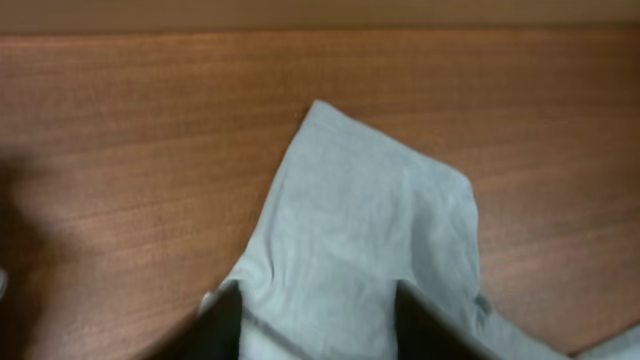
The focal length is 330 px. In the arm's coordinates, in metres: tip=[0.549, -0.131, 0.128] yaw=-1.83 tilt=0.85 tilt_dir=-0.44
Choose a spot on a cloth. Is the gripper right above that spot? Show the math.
Cloth: at (367, 226)
Spot straight below the gripper: (277, 301)
Error right in the image: about 0.065 m
Error up in the image: about 0.055 m
Image right, in the arm's axes = (cos(yaw), sin(yaw)) = (cos(-1.83), sin(-1.83)) = (-0.256, -0.967)
Image up, in the arm's axes = (-sin(yaw), cos(yaw)) = (0.967, -0.256)
Move = error right * image right + error up * image up = 0.065 * (-0.256, -0.967) + 0.055 * (0.967, -0.256) = (0.037, -0.077) m
New position = tip + move = (0.549, -0.131) + (0.037, -0.077) = (0.586, -0.208) m
Length of the move = sqrt(0.037^2 + (-0.077)^2) = 0.085 m
Lined up (within 0.02 m)? 0.085 >= 0.02, so no
